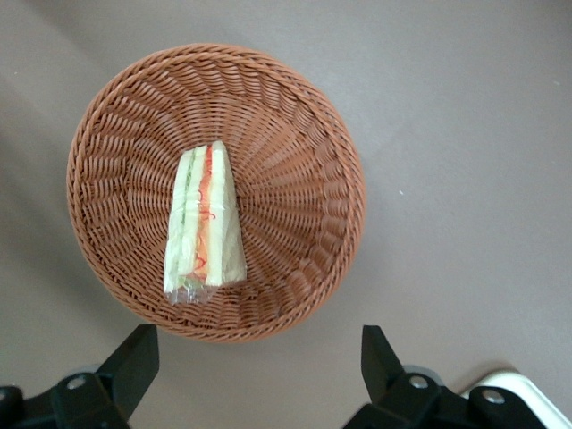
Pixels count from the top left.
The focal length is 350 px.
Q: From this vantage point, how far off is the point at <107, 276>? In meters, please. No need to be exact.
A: 0.36 m
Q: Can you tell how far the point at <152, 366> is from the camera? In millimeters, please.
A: 144 mm
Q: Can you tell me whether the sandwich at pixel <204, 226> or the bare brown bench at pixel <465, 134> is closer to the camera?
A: The sandwich
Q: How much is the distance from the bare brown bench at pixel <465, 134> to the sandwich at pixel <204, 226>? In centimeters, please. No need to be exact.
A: 28 cm
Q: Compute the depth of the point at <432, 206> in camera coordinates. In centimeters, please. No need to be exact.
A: 38 cm
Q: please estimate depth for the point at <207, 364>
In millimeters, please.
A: 440 mm
